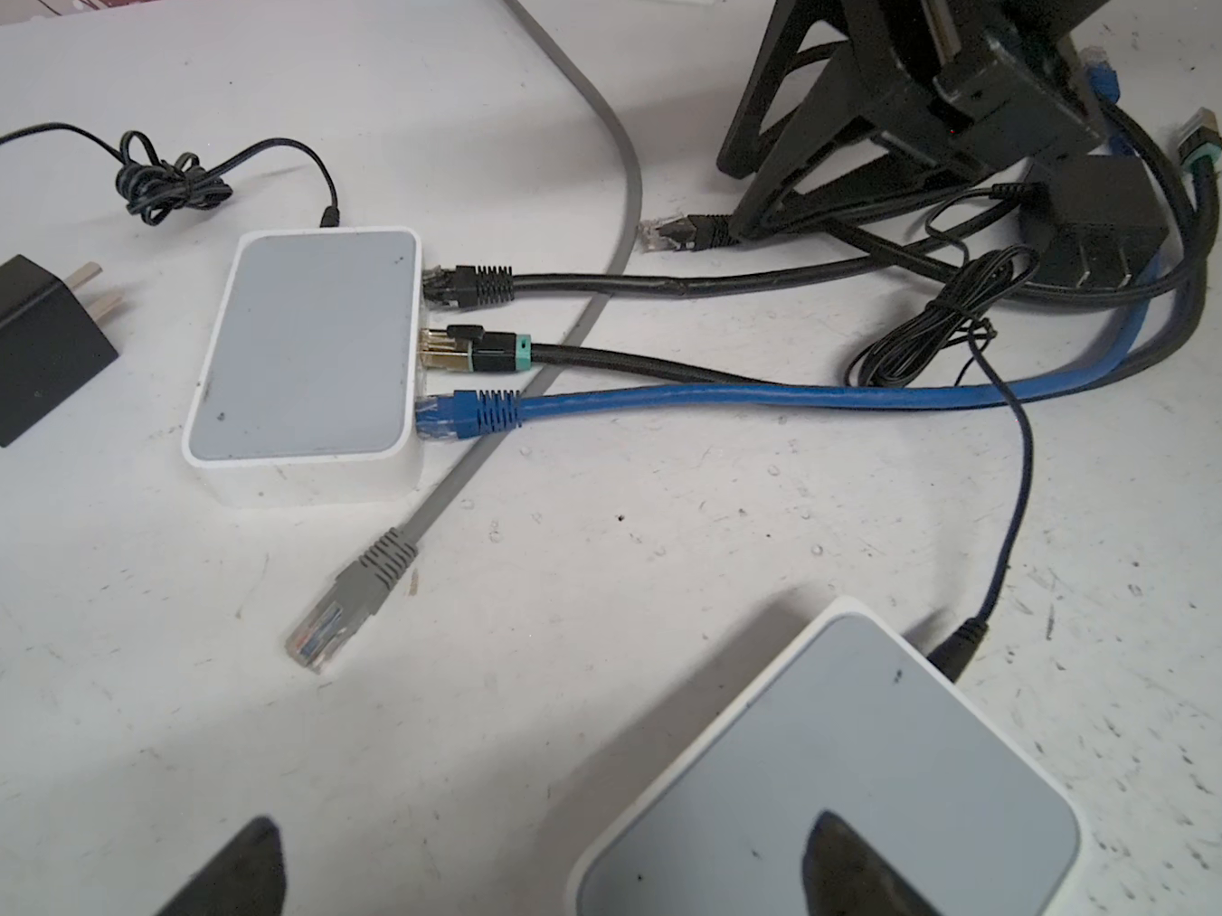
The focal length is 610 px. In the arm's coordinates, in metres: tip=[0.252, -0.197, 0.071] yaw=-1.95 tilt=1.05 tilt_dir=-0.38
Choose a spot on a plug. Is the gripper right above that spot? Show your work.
Plug: at (7, 349)
Spot straight below the gripper: (528, 872)
Error right in the picture ≈ -0.169 m
Error up in the picture ≈ 0.136 m
Picture right, in the arm's axes = (cos(yaw), sin(yaw)) = (cos(-1.95), sin(-1.95)) = (-0.370, -0.929)
Picture up, in the arm's axes = (-sin(yaw), cos(yaw)) = (0.929, -0.370)
Move = error right × picture right + error up × picture up = -0.169 × (-0.370, -0.929) + 0.136 × (0.929, -0.370) = (0.189, 0.107) m
New position = tip + move = (0.252, -0.197) + (0.189, 0.107) = (0.441, -0.090) m
Distance to move = √(0.189² + 0.107²) = 0.217 m
Lined up (within 0.02 m)? 0.217 ≥ 0.02, so no
